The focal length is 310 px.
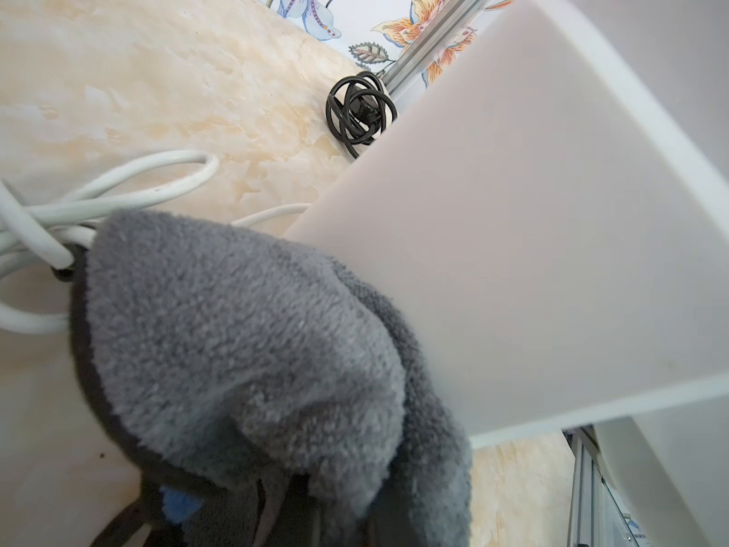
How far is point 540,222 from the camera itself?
0.07 meters

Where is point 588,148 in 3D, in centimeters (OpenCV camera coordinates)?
(4.2, -2.2, 6.0)

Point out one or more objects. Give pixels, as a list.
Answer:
- white cable [52, 213]
- grey cloth [242, 341]

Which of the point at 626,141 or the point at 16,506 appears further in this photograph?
the point at 16,506

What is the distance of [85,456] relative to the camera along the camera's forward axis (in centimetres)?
11.5

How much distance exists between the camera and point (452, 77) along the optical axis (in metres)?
0.07

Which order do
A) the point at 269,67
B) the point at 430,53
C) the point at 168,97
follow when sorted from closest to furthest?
the point at 168,97
the point at 269,67
the point at 430,53

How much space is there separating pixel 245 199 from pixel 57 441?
0.542 ft

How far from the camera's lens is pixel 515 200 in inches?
2.68

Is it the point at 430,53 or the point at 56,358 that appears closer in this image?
the point at 56,358

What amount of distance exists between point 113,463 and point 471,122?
17.1 centimetres

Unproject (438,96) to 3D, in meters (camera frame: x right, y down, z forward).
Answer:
(0.017, -0.038, 0.071)

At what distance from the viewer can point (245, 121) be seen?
263 mm

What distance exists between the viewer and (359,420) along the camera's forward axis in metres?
0.06

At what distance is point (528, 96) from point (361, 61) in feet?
2.11

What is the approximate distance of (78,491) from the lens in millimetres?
110

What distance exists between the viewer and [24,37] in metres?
0.16

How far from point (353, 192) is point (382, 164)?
0.036 ft
